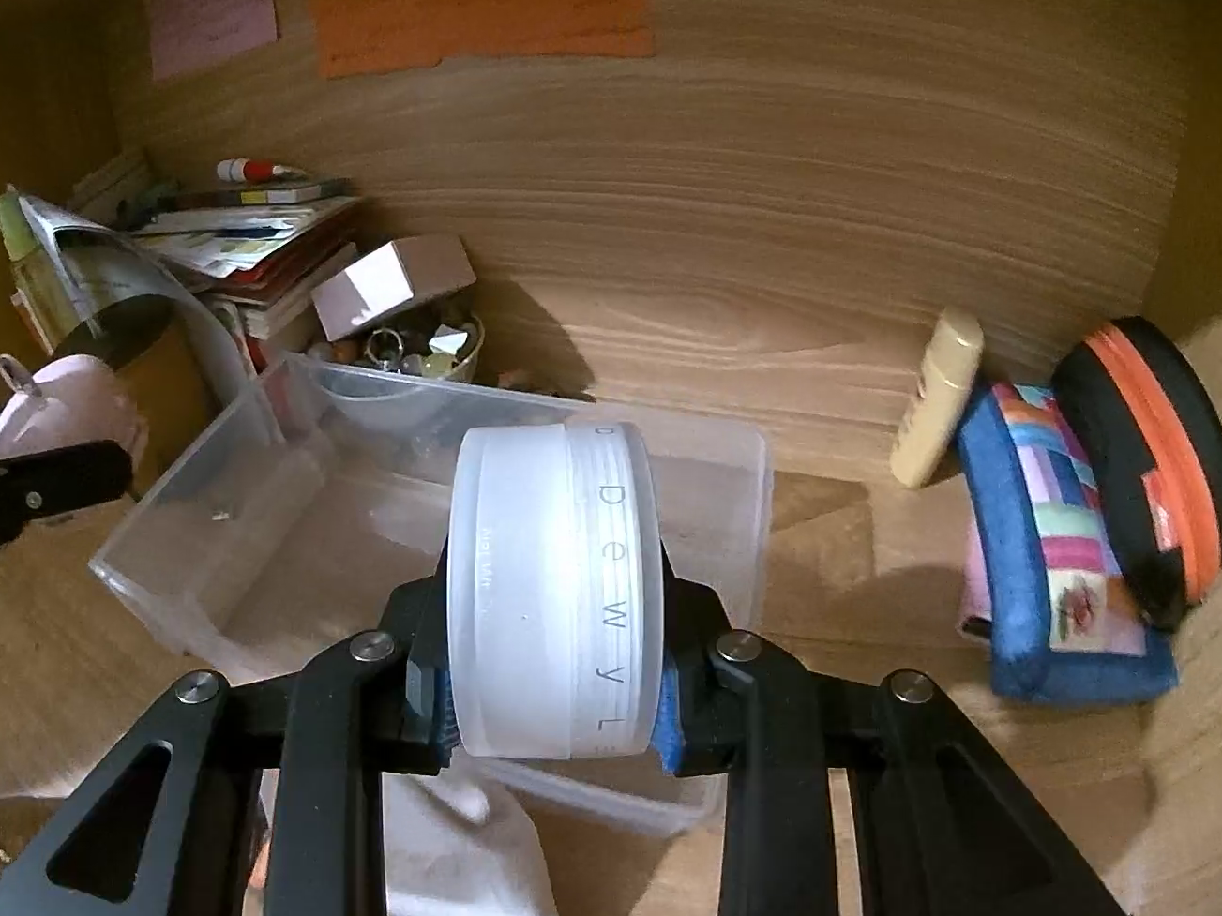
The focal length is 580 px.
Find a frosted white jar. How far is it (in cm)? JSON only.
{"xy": [558, 588], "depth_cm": 7.9}
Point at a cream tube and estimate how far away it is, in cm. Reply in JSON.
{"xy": [938, 400], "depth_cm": 25.2}
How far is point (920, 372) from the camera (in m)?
0.27
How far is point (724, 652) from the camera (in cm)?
7.5
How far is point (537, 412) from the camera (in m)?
0.26
